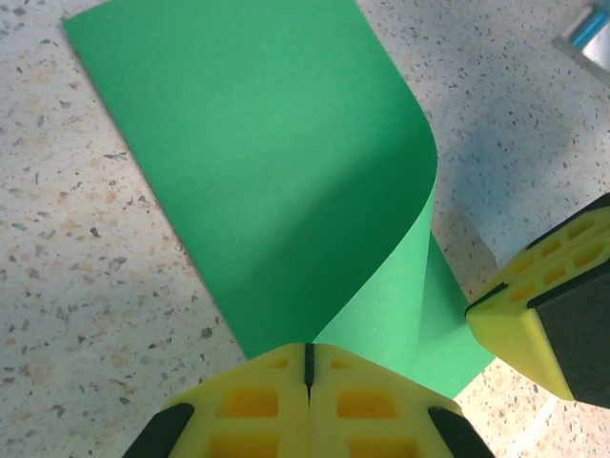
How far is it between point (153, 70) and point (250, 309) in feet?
0.302

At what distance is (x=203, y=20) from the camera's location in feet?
0.461

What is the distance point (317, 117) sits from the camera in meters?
0.153

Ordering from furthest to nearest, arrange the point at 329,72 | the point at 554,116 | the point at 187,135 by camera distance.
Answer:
the point at 554,116, the point at 329,72, the point at 187,135

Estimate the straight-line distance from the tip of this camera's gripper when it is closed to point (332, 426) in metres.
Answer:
0.037

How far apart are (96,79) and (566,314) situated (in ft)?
0.548

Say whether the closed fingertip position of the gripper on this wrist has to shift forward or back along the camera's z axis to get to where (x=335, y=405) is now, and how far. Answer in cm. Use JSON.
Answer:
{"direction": "back", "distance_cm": 3.1}

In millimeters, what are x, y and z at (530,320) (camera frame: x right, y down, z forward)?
(71, 29, 116)

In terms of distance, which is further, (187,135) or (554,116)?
(554,116)

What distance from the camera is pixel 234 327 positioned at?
12.8 cm

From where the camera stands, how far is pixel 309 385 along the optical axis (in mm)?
68

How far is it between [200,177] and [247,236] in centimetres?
2.7

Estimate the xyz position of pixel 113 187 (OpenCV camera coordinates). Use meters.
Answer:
(-0.063, -0.013, 0.121)

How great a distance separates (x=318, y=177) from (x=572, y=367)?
107 millimetres

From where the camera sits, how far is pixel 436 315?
157 mm

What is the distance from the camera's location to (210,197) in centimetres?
13.3

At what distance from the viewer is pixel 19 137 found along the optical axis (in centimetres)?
11.4

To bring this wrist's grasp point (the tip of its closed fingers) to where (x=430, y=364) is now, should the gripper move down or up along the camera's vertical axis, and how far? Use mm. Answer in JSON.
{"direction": "down", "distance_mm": 22}

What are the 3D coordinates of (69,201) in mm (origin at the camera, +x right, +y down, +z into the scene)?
(-74, -8, 116)

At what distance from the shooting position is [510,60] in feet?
0.652

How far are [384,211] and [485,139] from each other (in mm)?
74

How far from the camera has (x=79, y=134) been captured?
12.0 centimetres

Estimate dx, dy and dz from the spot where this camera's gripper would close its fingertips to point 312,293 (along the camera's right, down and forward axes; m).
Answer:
(0.001, -0.009, 0.049)

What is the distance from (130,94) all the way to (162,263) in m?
0.059

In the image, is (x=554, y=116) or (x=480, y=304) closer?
(x=480, y=304)

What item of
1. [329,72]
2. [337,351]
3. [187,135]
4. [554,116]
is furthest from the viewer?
[554,116]
